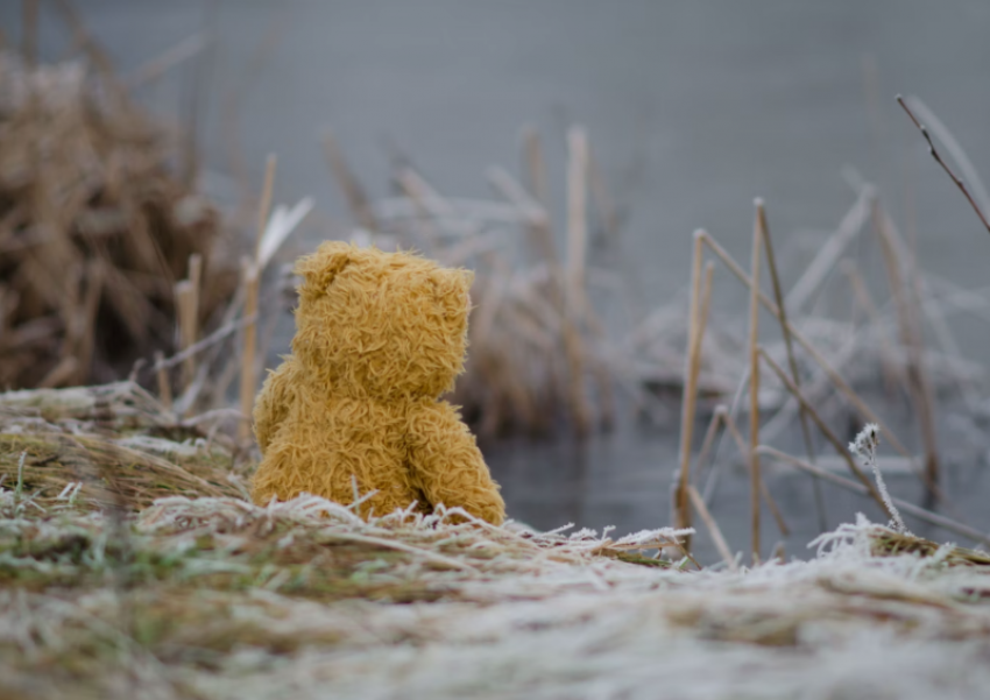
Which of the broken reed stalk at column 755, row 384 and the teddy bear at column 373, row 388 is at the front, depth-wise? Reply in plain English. Comparing how far the broken reed stalk at column 755, row 384 and the teddy bear at column 373, row 388 are from the camera, the nearer is the teddy bear.
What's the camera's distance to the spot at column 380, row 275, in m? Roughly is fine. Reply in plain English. The spot at column 380, row 275 has a depth from the camera of 1.00 m.
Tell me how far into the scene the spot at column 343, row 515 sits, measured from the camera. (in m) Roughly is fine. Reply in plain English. In camera coordinates, the spot at column 343, row 515 has a depth of 0.92 m.
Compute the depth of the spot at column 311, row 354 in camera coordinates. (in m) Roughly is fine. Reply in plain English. The spot at column 311, row 354 has a depth from the camera of 1.01 m.
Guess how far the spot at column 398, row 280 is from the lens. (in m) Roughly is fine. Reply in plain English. The distance between the camera and the spot at column 398, row 280 comes out to 0.99 m.
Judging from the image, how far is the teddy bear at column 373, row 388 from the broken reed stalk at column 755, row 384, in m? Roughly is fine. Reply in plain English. Measured point to point, the teddy bear at column 373, row 388 and the broken reed stalk at column 755, row 384 are 0.42 m apart.
